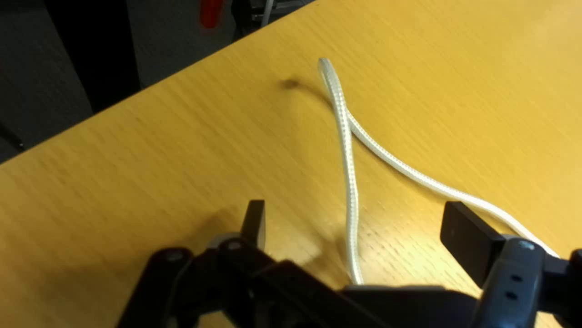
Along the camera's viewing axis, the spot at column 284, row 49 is 8.7 in out.
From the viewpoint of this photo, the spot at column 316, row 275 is 7.1 in away.
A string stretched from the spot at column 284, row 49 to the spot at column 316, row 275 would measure 5.6 in.
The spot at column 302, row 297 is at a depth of 3.3 in.
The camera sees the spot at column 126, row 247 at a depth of 6.1 in.
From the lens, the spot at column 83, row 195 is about 6.2 in away.
